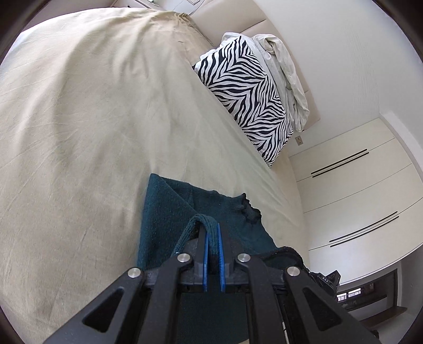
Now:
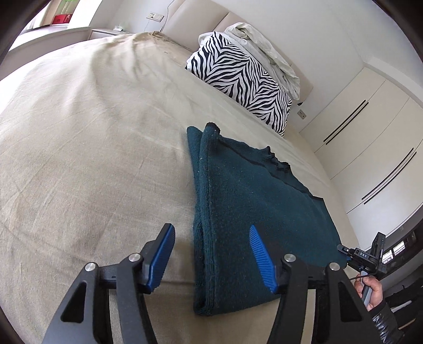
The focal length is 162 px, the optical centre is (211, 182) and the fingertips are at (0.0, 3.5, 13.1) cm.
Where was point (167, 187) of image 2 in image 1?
[108, 262]
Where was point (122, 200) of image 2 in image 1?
[65, 276]
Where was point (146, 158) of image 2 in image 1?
[90, 228]
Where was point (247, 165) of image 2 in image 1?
[209, 221]
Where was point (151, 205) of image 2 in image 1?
[90, 281]
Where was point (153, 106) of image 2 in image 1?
[120, 132]
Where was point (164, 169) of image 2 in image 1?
[107, 242]
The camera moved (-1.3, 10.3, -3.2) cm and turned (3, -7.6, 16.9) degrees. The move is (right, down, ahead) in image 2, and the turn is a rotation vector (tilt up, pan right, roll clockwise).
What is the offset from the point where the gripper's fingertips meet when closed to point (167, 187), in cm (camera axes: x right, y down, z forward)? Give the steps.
Match in image 1: (108, 262)
Lens distortion: too large to triangulate
Estimated depth ≈ 15.4 cm
Right of the camera = (x - centre x) × depth / focal length = (167 - 211) × 15.4 / 162 = -4.2 cm
Down from the camera = (y - centre y) × depth / focal length = (187 - 182) × 15.4 / 162 = 0.5 cm
Offset = (right, down, depth) - fingertips = (-4.2, 0.5, 15.4) - (0.0, 3.5, 13.1) = (-4.2, -3.0, 2.3) cm
Is that point where the fingertips would close? no
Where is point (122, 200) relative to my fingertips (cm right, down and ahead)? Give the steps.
Match in image 1: (65, 276)
Lens distortion: too large to triangulate
Estimated depth ≈ 11.6 cm
Right of the camera ≈ -7.2 cm
Down from the camera ≈ 1.4 cm
Offset = (right, down, depth) - fingertips = (-7.2, 1.4, 11.6) - (0.0, 3.5, 13.1) = (-7.2, -2.1, -1.5) cm
Is that point where the fingertips would close? no
